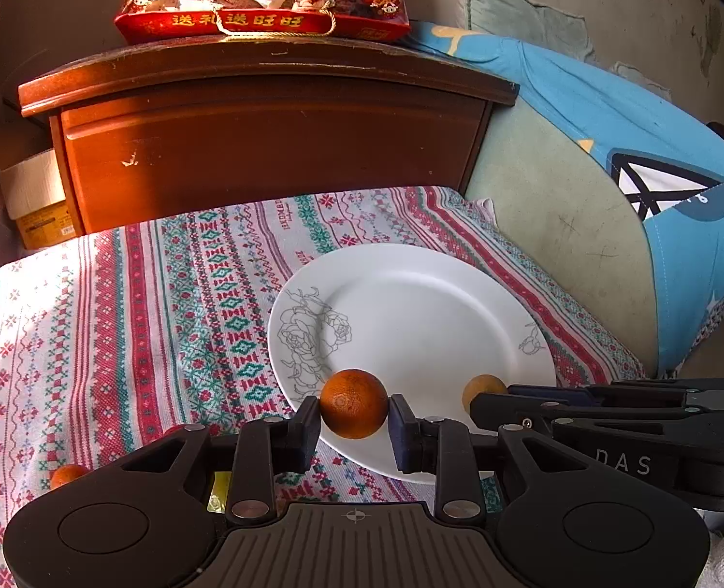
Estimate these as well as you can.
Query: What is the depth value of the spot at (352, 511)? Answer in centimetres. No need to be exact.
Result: 6 cm
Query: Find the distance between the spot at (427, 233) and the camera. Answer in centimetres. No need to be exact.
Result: 36 cm
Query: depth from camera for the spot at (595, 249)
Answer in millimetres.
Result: 299 mm
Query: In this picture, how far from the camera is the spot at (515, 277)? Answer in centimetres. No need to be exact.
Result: 33 cm
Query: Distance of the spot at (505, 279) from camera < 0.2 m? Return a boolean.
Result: false
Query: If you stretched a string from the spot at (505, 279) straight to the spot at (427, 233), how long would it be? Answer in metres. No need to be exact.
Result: 0.09 m
